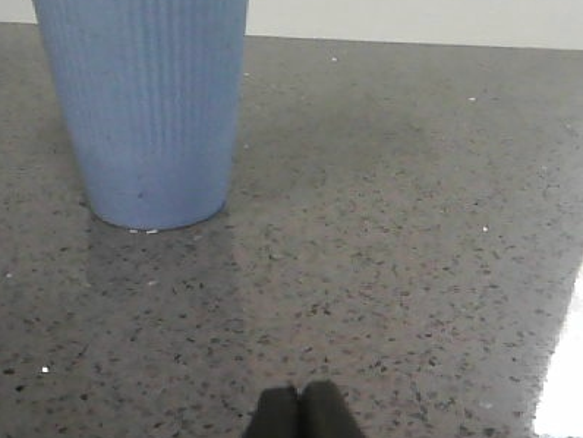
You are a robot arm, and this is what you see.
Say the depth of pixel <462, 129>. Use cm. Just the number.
39.4
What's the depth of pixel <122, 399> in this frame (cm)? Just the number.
20.0
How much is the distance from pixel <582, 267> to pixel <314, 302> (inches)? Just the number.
4.2
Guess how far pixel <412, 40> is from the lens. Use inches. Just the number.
21.5
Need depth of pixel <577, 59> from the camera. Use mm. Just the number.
500
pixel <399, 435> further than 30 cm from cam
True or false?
false
